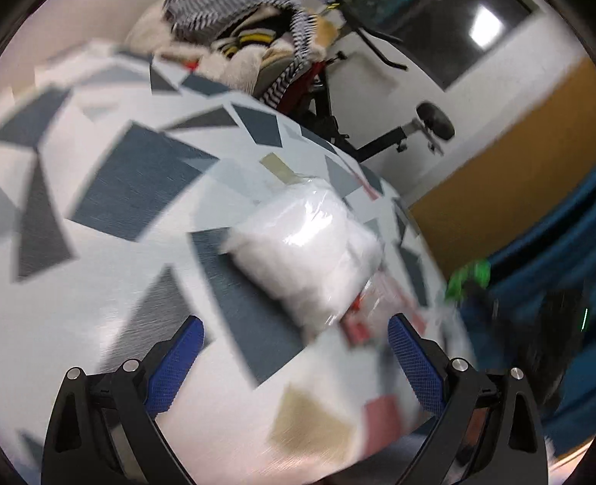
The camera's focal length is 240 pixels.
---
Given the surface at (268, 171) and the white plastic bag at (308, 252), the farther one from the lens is the surface at (268, 171).
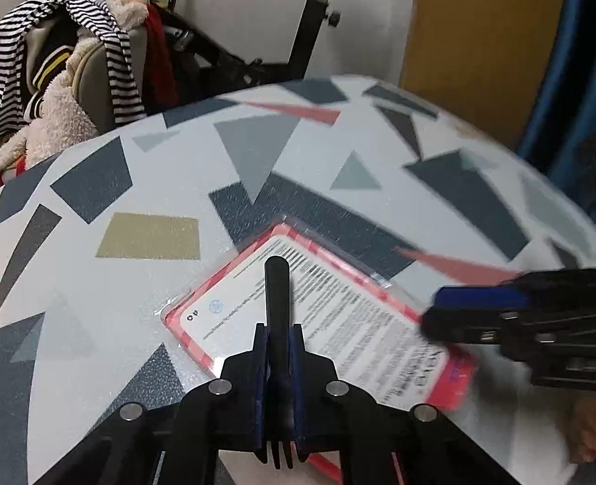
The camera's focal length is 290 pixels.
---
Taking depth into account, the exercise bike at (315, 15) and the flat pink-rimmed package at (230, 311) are 85.5 centimeters apart.
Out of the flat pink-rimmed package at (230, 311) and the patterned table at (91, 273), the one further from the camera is the patterned table.
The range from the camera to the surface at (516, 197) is 26.2 centimeters.
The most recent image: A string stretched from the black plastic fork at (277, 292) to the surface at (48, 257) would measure 20.0 centimeters.
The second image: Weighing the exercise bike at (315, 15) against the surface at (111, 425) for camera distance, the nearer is the surface at (111, 425).
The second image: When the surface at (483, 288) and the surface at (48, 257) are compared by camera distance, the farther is the surface at (48, 257).
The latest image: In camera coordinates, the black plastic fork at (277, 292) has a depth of 15.3 centimeters.
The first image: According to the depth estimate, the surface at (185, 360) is 8.7 centimeters from the camera.
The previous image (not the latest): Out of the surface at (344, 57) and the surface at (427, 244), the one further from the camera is the surface at (344, 57).
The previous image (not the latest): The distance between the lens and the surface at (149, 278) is 13.5 centimeters.
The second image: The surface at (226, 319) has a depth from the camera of 14.4 centimeters.
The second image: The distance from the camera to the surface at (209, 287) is 15.6 centimeters.
